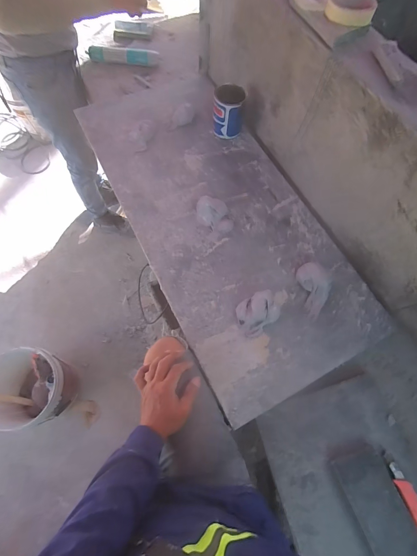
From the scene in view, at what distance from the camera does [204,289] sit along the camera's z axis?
28.36 inches

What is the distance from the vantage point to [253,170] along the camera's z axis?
875 mm

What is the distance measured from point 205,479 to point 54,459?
105.8cm

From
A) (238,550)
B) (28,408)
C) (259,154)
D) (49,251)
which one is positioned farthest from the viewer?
(49,251)

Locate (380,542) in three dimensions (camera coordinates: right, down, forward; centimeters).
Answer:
(33.5, 51.7, 54.4)

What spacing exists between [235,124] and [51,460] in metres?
1.525

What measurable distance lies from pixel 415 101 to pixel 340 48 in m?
0.195

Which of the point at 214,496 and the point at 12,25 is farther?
the point at 12,25

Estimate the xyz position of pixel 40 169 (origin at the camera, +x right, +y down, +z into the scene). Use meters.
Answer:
(-1.089, -0.705, 1.803)

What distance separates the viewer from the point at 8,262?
1575 millimetres

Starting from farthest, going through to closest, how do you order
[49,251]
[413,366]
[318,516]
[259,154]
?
[49,251]
[259,154]
[413,366]
[318,516]

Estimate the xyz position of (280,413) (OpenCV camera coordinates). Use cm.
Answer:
(16.6, 31.5, 64.8)

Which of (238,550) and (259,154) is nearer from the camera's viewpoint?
(238,550)

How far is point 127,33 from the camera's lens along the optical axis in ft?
3.788

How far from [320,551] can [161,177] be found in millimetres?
971

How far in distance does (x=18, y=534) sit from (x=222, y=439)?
1211 millimetres

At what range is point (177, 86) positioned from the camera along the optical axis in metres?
1.026

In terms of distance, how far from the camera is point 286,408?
0.654m

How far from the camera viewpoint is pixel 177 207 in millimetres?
812

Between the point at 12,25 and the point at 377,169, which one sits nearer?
the point at 377,169

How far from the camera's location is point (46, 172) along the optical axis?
180.4cm

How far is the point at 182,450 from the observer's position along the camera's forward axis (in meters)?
0.524

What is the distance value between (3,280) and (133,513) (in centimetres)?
153.4
